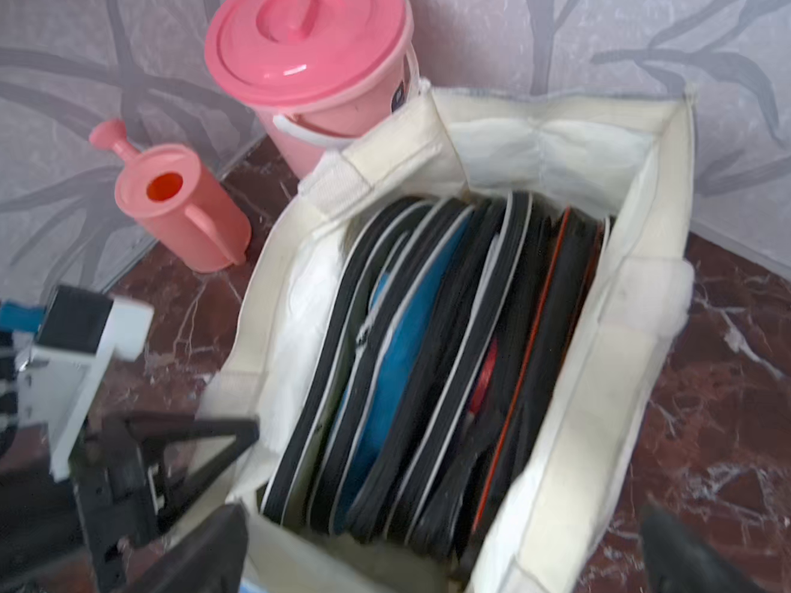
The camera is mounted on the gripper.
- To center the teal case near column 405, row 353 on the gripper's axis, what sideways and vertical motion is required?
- Move 2.6cm left and 7.9cm down.
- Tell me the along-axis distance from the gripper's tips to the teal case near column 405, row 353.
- Roughly 17.8cm ahead of the tips.
